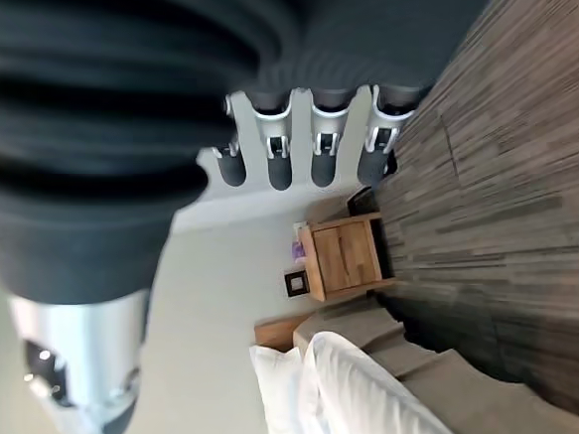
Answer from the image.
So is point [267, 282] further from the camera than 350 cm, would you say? no
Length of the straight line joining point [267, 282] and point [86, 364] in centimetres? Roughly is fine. My estimate is 148 cm.
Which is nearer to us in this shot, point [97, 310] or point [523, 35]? Point [97, 310], I think.
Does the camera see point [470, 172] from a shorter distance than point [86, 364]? no
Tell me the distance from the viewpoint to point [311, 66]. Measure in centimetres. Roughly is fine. Estimated at 8 cm.
